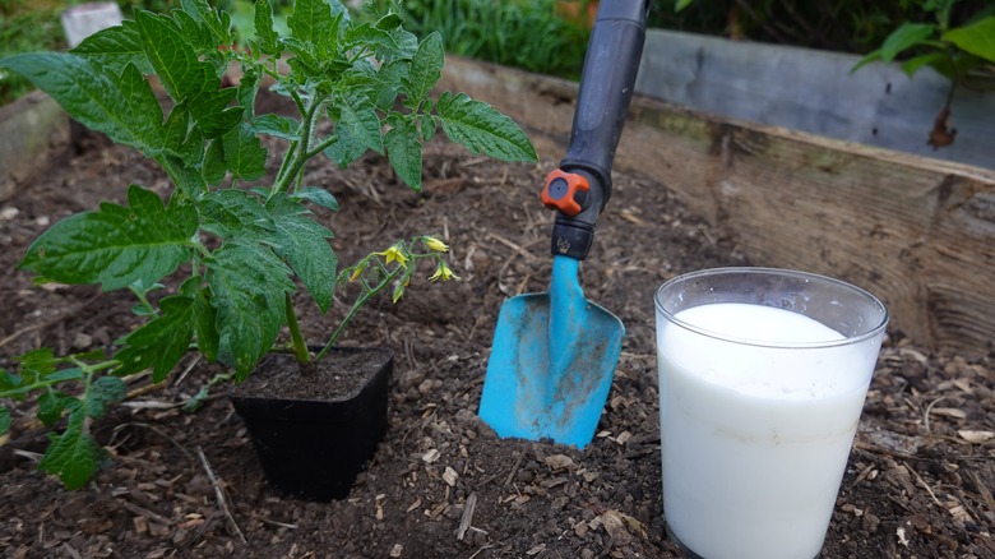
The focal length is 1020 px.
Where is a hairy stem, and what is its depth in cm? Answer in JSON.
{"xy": [296, 332], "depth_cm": 56.2}
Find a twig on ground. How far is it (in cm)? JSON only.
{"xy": [221, 497], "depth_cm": 57.6}
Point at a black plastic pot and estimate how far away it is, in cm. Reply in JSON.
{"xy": [316, 426], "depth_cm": 55.8}
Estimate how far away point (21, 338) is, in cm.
70.1
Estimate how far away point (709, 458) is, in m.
0.481
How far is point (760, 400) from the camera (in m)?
0.453
